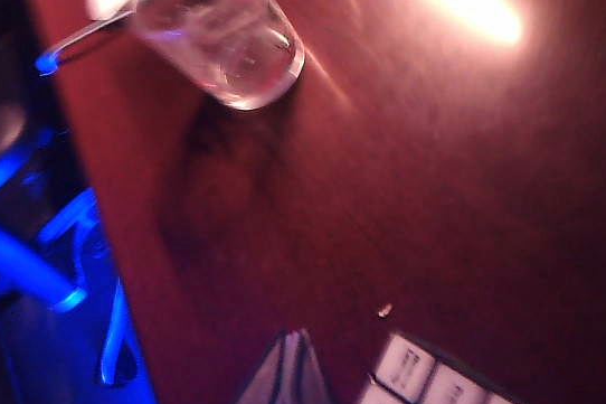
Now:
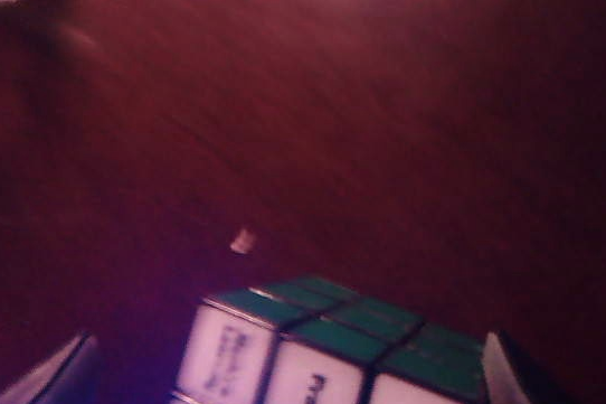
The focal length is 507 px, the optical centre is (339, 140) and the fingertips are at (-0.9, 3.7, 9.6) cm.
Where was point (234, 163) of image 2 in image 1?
[386, 255]
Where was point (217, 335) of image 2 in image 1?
[403, 353]
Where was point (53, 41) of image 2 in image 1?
[274, 144]
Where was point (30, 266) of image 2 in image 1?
[236, 294]
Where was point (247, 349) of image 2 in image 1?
[419, 365]
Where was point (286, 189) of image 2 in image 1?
[420, 280]
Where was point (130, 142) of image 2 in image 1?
[318, 225]
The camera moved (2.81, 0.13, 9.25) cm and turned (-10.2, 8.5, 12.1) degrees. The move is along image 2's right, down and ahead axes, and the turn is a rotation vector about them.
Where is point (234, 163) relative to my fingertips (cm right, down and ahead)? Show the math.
Same point in image 1: (386, 255)
Lens distortion: small
With the camera's turn undone = (386, 255) rotated by (10.2, -8.5, -12.1) degrees = (324, 159)
Disparity in x = 324 - 234 = 90 px
Pixels from centre = 324 - 339 = -15 px
Depth = (focal length * move right - pixels from centre * move ahead) / disparity = (507 * 2.81 - (-15) * 9.25) / 90 = (1424.67 - (-138.75)) / 90 = 1563.42 / 90 = 17.4 cm
Right of the camera = (x - centre x) * depth / focal length = (234 - 339) * 17.4 / 507 = -3.6 cm
Down from the camera = (y - centre y) * depth / focal length = (163 - 140) * 17.4 / 507 = 0.8 cm
From the fingertips = (right, down, depth) - fingertips = (-3.6, 0.8, 17.4) - (-0.9, 3.7, 9.6) = (-2.7, -2.9, 7.8) cm
Between the fingers? no
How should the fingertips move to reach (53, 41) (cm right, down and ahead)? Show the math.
Same point in image 1: (274, 144)
Lens distortion: small
With the camera's turn undone = (274, 144) rotated by (10.2, -8.5, -12.1) degrees = (187, 75)
Disparity in x = 187 - 53 = 134 px
Pixels from centre = 187 - 339 = -152 px
Depth = (focal length * move right - pixels from centre * move ahead) / disparity = (507 * 2.81 - (-152) * 9.25) / 134 = (1424.67 - (-1406)) / 134 = 2830.67 / 134 = 21.1 cm
Right of the camera = (x - centre x) * depth / focal length = (53 - 339) * 21.1 / 507 = -11.9 cm
Down from the camera = (y - centre y) * depth / focal length = (41 - 140) * 21.1 / 507 = -4.1 cm
From the fingertips = (right, down, depth) - fingertips = (-11.9, -4.1, 21.1) - (-0.9, 3.7, 9.6) = (-11.0, -7.8, 11.5) cm
Between the fingers? no
